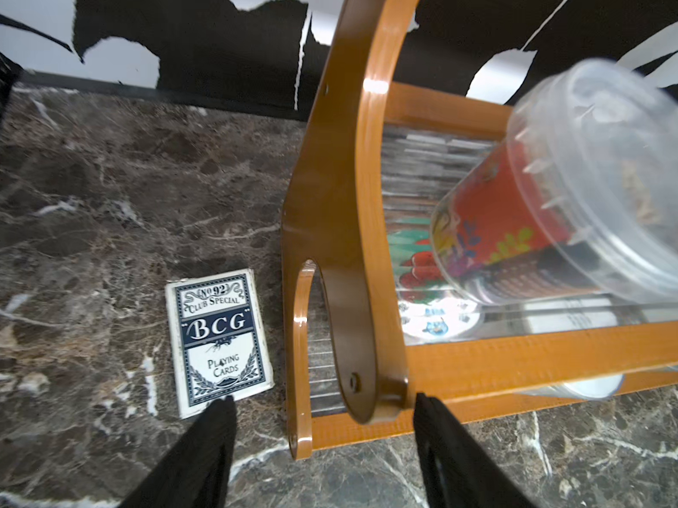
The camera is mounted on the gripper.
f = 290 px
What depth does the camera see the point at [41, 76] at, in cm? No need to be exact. 26 cm
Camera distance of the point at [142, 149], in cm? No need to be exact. 26 cm
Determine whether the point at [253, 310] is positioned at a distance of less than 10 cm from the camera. No
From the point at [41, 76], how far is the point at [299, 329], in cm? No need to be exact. 34 cm
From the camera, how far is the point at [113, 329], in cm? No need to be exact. 21 cm
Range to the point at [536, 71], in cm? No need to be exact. 35 cm
